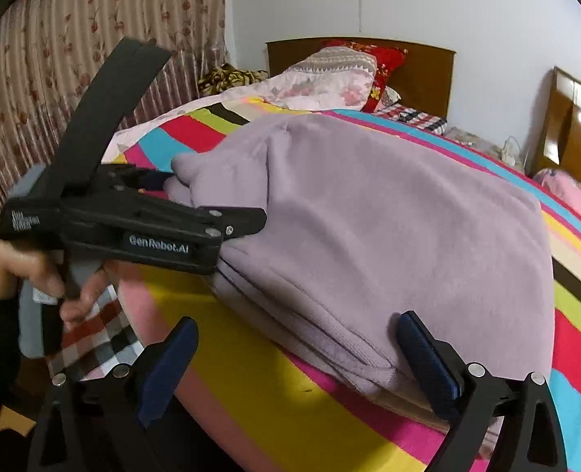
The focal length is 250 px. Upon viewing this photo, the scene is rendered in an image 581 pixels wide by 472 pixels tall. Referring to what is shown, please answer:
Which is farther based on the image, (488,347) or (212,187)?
(212,187)

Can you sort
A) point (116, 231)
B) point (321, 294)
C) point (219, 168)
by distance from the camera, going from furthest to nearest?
point (219, 168) → point (321, 294) → point (116, 231)

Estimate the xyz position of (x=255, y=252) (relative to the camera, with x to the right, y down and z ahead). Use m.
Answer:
(-0.020, 0.009, 0.138)

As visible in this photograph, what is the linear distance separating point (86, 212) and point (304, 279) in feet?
0.350

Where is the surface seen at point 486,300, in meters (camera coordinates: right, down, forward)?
(0.111, 0.035, 0.106)

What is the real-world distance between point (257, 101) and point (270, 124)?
0.430 meters

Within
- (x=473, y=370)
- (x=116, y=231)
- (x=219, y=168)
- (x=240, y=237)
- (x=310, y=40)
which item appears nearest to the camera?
(x=473, y=370)

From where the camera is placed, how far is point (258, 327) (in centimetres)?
12.8

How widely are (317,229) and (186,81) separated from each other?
7.279 feet

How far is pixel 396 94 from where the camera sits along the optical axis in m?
1.265

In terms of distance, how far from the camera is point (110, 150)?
0.628 meters

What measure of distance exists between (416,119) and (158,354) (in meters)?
1.428

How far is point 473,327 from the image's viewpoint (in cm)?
9.9

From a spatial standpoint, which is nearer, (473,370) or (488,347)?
(473,370)

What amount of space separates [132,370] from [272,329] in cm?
7.6

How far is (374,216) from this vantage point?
0.490 feet

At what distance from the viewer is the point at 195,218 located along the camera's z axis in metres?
0.118

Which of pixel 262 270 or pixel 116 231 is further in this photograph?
pixel 262 270

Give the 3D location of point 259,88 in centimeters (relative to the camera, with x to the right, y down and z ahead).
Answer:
(-18.8, -88.3, 130.8)

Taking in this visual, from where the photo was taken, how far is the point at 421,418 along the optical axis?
83 millimetres

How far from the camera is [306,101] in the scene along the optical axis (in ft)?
3.179

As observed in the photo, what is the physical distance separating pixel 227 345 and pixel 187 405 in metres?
0.044

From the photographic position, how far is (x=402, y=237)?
138 millimetres
